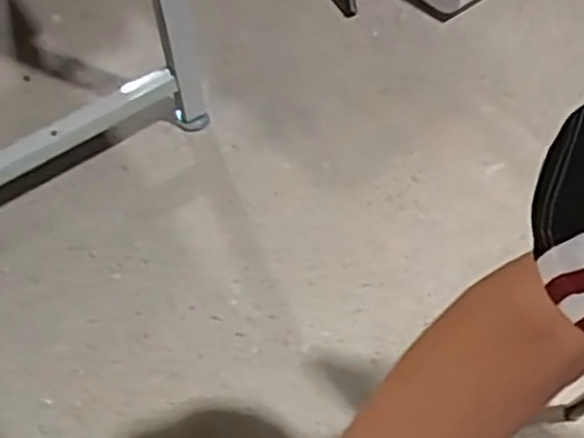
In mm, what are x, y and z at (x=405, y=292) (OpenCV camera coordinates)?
(155, 102, 1053)

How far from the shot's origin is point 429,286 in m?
1.054

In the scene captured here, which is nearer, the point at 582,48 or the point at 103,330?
the point at 103,330

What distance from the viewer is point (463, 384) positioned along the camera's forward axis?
38.5 cm

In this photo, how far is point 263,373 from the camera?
0.991m

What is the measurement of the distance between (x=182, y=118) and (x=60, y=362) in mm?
458

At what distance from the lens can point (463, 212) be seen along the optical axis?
1.111 m

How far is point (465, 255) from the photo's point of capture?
3.512 ft

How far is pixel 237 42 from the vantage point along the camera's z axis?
4.398 ft

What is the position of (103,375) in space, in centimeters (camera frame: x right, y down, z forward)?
(-25.0, 20.8, 99.5)

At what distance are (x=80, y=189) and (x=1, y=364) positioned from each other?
0.312 m

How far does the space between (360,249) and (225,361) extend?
0.255m

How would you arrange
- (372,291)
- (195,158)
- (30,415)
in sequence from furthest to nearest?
(195,158) > (372,291) > (30,415)

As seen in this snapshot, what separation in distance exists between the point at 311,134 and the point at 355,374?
0.435 metres

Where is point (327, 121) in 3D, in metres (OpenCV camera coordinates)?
(0.059, -0.160, 1.275)

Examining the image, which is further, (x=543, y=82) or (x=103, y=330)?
(x=543, y=82)

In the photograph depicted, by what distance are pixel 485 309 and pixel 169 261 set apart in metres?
0.746

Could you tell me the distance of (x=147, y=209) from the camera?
116.5 cm

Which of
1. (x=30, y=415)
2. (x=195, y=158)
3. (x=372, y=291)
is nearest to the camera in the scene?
(x=30, y=415)

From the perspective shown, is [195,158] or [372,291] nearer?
[372,291]

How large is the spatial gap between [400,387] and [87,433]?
659 millimetres

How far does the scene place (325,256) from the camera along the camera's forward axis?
109.3 cm

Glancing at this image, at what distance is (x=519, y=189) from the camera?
1.120m
